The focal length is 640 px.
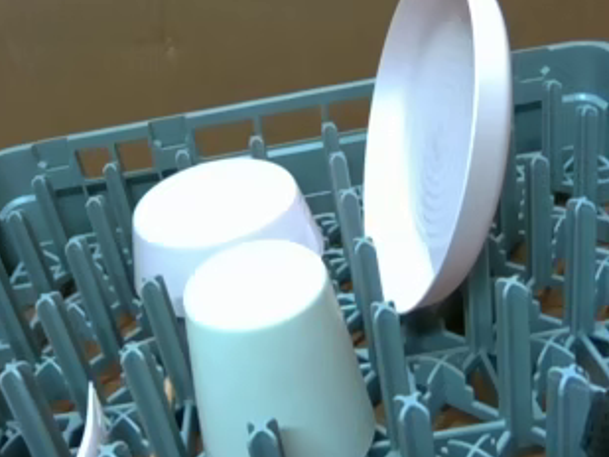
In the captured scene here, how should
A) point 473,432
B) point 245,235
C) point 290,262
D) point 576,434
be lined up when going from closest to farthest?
point 576,434
point 290,262
point 473,432
point 245,235

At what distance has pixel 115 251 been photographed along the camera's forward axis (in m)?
0.432

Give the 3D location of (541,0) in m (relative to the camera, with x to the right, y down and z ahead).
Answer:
(0.206, -0.199, 0.551)

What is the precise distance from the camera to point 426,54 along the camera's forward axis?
1.205 feet

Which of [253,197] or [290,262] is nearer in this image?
[290,262]

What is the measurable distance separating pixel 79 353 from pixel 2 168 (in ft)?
0.715

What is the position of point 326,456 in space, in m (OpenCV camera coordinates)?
(0.008, 0.088, 0.255)

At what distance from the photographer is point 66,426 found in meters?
0.348

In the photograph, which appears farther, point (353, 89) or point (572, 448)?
point (353, 89)

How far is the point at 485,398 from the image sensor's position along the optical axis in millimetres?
321

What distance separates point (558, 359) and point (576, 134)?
181 mm

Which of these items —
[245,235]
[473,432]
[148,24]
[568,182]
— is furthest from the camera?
[148,24]

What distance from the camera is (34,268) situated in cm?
44.7

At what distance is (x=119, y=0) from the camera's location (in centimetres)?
55.7

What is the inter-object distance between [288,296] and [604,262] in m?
0.200

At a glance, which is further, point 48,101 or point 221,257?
point 48,101

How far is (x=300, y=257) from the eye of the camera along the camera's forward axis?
0.258m

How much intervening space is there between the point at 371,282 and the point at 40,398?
0.526 feet

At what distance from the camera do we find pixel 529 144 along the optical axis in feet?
1.585

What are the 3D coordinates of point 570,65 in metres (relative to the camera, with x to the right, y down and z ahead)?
(0.196, -0.120, 0.468)

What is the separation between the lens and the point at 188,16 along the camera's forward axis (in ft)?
1.849

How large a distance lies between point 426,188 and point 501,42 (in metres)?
0.134

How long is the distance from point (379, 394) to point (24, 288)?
0.894ft
